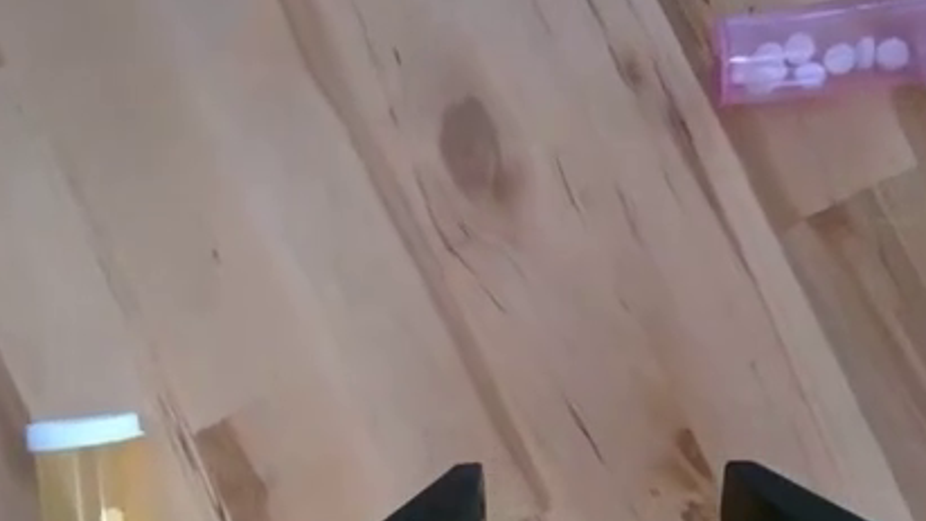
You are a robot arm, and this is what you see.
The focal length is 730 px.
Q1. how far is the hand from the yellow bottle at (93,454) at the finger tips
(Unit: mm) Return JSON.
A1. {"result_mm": 172}

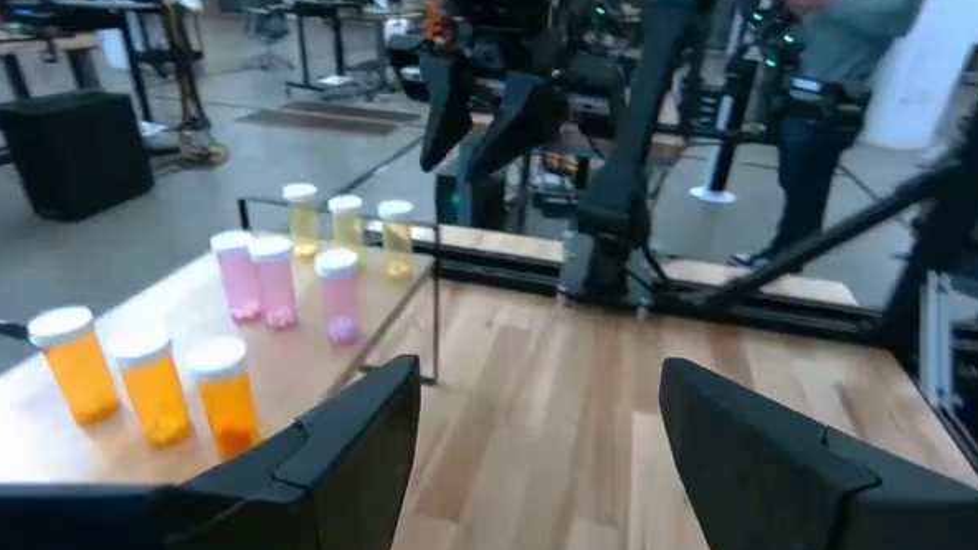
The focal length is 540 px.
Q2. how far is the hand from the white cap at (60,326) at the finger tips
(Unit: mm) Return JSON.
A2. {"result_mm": 285}

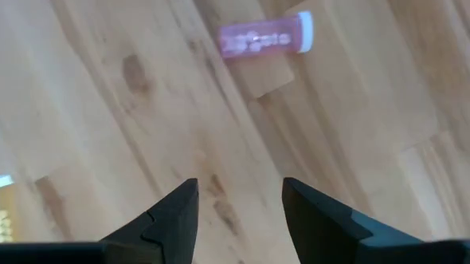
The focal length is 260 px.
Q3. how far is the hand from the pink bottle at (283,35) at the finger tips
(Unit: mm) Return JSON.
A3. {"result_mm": 133}

